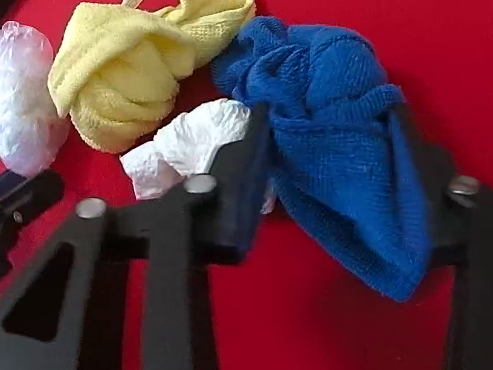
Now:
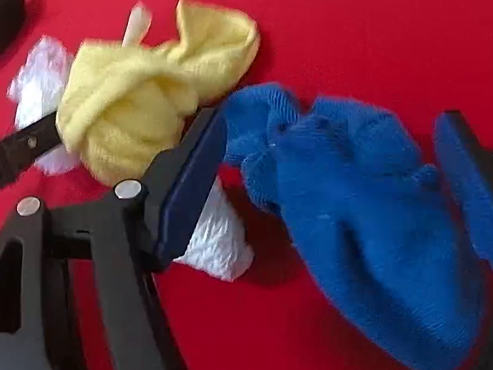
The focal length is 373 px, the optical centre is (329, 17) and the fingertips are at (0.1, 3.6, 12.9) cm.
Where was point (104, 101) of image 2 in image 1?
[98, 60]
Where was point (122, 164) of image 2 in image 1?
[114, 127]
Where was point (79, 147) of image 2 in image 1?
[70, 108]
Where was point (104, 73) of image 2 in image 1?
[100, 31]
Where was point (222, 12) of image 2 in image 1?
out of view
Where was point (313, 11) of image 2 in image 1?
out of view
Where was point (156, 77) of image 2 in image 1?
[154, 36]
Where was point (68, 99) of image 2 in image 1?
[61, 58]
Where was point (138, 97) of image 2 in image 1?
[134, 57]
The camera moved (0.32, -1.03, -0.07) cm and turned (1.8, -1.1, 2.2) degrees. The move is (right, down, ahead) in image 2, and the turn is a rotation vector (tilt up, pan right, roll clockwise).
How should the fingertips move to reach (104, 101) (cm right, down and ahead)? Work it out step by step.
Match in image 1: (98, 60)
Lens distortion: too large to triangulate
Estimated depth ≈ 13.6 cm
Right of the camera ≈ -9.7 cm
Down from the camera ≈ 3.6 cm
From the fingertips = (right, down, depth) - fingertips = (-9.7, 3.6, 13.6) - (0.1, 3.6, 12.9) = (-9.8, 0.0, 0.7) cm
Between the fingers? no
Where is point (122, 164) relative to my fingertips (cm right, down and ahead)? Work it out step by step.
Match in image 1: (114, 127)
Lens distortion: too large to triangulate
Estimated depth ≈ 13.8 cm
Right of the camera ≈ -9.2 cm
Down from the camera ≈ 6.5 cm
From the fingertips = (right, down, depth) - fingertips = (-9.2, 6.5, 13.8) - (0.1, 3.6, 12.9) = (-9.3, 2.9, 0.9) cm
Between the fingers? no
